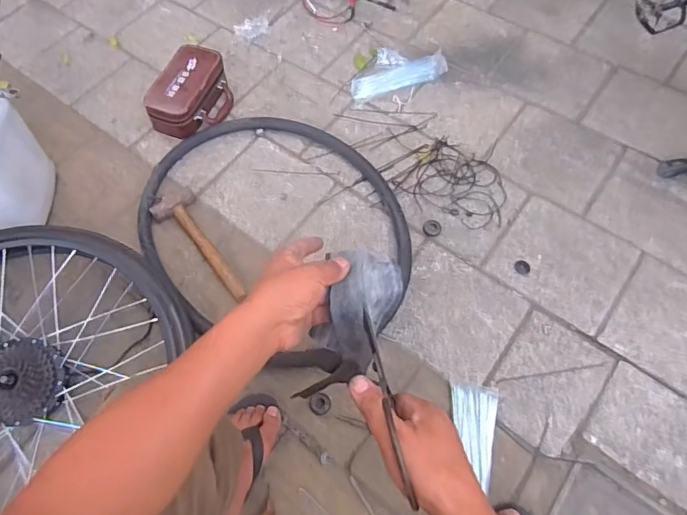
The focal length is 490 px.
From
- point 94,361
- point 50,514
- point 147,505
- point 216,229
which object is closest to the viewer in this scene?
point 50,514

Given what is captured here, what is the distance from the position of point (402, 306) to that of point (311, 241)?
19.18 inches

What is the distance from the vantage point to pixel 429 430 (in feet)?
1.553

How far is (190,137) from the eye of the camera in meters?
1.185

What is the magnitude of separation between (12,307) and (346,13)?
1189 millimetres

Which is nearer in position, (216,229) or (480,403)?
(480,403)

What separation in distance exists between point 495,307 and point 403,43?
781mm

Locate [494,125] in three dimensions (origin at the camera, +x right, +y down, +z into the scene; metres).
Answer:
(0.365, -0.331, 1.251)

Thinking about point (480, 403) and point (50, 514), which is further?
point (480, 403)

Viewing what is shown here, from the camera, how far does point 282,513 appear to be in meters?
0.870

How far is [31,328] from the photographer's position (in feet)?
2.881

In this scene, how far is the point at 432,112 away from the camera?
1.263m

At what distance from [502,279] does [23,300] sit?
3.399 feet

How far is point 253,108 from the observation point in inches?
49.07

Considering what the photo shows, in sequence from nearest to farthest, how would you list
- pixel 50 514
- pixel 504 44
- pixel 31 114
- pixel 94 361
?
pixel 50 514 → pixel 94 361 → pixel 31 114 → pixel 504 44

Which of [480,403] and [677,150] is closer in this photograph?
[480,403]

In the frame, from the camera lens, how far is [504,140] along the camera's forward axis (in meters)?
1.234

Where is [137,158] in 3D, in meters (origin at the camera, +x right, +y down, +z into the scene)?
(-0.518, -0.250, 1.149)

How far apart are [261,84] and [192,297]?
623 millimetres

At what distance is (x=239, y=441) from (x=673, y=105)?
4.164ft

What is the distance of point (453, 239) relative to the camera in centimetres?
111.4

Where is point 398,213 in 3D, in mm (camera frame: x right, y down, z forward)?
(118, -103, 1130)

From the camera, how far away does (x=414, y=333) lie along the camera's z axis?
1025 millimetres
